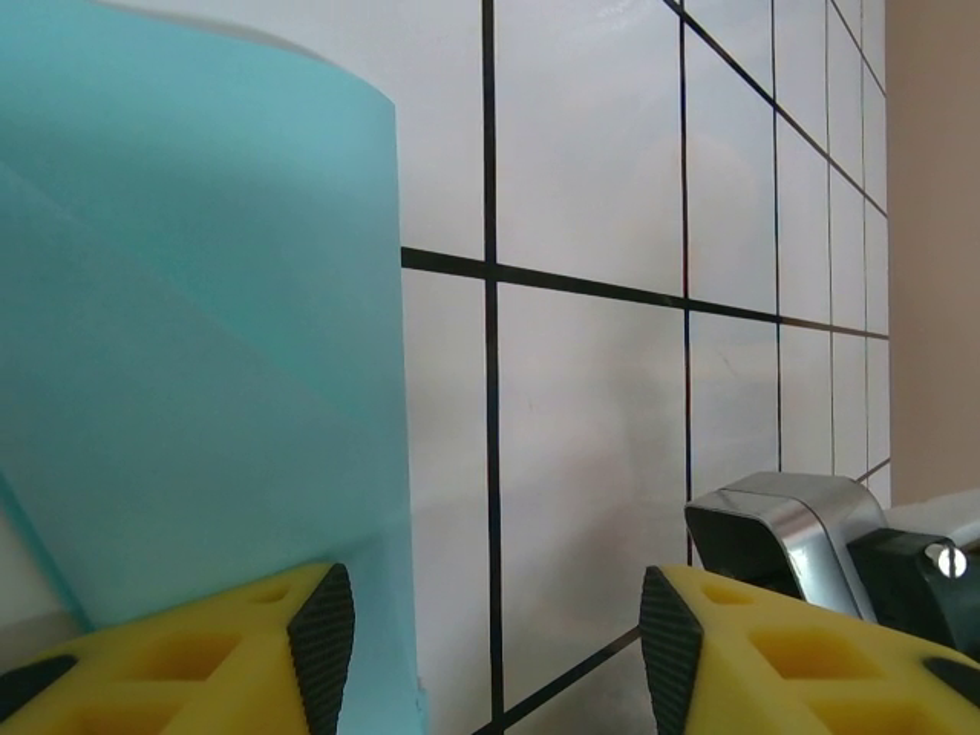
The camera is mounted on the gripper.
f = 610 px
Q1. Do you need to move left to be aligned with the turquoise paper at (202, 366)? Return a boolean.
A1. true

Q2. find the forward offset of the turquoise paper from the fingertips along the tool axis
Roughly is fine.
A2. 9 millimetres

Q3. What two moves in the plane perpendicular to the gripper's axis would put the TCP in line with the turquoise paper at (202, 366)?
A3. 43 millimetres left and 34 millimetres up

